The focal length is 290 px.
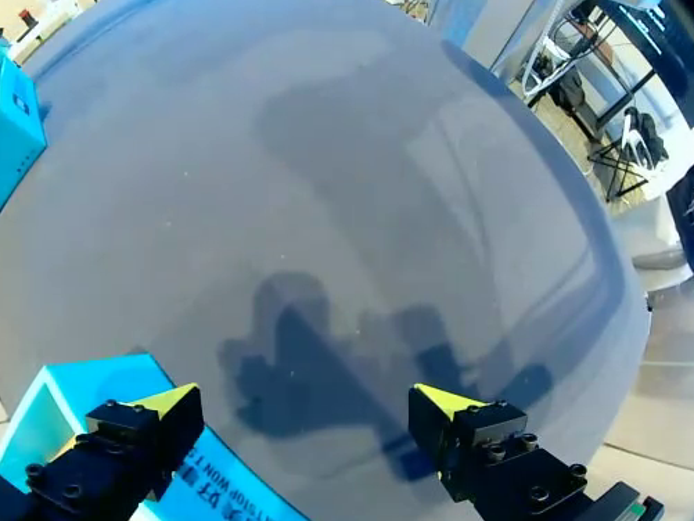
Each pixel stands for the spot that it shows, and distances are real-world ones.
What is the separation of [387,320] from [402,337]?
0.023 m

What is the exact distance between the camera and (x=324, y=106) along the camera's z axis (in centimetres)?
32.0

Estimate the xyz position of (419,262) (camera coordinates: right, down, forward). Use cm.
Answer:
(7.3, 0.2, 29.2)

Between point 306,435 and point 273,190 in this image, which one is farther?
point 273,190

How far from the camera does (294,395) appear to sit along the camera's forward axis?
24.8cm

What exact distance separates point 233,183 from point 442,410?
0.920 feet

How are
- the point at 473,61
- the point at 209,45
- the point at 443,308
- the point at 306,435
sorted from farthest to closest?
the point at 473,61
the point at 209,45
the point at 443,308
the point at 306,435

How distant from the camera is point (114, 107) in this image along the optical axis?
0.941 ft

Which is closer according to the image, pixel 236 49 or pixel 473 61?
pixel 236 49

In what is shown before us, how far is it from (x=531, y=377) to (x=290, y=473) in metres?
0.295

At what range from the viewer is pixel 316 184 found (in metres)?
0.295

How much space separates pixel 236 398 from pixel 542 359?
0.356 meters

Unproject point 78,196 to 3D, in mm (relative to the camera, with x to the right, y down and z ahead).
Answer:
(-342, -93, 254)

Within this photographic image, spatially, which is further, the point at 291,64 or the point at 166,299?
the point at 291,64

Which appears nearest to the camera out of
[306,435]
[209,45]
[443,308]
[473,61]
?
[306,435]

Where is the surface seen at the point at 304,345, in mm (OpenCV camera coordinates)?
(-39, 78, 259)

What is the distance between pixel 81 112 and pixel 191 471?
52.8 centimetres

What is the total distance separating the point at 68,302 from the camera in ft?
0.742

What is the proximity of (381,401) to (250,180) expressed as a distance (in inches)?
10.18

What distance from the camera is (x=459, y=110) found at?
34.9cm

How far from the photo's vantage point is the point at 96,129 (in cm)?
27.6

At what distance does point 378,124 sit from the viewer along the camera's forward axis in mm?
323

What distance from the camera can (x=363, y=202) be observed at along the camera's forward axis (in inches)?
11.70
